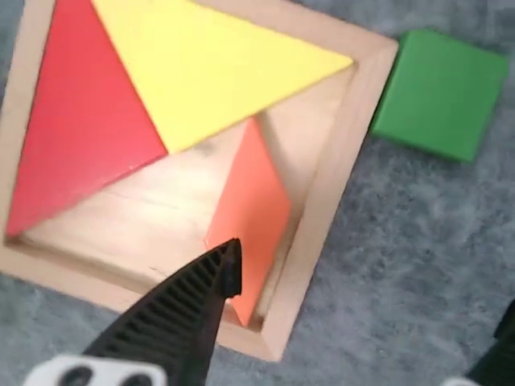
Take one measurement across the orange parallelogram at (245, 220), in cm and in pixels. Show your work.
Physical span ≈ 2.7 cm
Opposite edges: (216, 210), (282, 234)
Span in pixels = sqrt((282 - 216)^2 + (234 - 210)^2) = 70 px
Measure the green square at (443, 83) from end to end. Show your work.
Physical span ≈ 3.7 cm
Opposite edges: (421, 149), (458, 40)
Span in pixels = sqrt((458 - 421)^2 + (149 - 40)^2) = 115 px
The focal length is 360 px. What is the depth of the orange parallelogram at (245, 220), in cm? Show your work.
Depth = focal length * physical span / span in pixels = 360 * 2.7 / 70 = 13.9 cm
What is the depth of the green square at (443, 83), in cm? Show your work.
Depth = focal length * physical span / span in pixels = 360 * 3.7 / 115 = 11.6 cm
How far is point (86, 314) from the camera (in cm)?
15.4
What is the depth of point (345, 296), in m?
0.143
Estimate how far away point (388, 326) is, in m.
0.143
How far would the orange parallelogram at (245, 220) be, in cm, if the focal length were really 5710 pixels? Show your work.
Depth = focal length * physical span / span in pixels = 5710 * 2.7 / 70 = 220.2 cm
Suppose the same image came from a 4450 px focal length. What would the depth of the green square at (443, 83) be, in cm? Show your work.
Depth = focal length * physical span / span in pixels = 4450 * 3.7 / 115 = 143.2 cm
